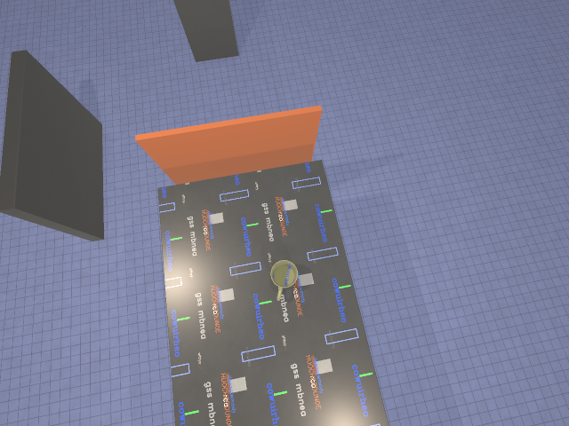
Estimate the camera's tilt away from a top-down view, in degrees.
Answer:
17 deg
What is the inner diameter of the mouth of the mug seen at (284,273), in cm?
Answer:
7.7cm
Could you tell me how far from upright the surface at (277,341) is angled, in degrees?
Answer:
90 deg
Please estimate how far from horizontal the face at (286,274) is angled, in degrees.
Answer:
0 deg
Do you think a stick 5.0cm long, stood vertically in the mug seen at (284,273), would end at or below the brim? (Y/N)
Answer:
Y
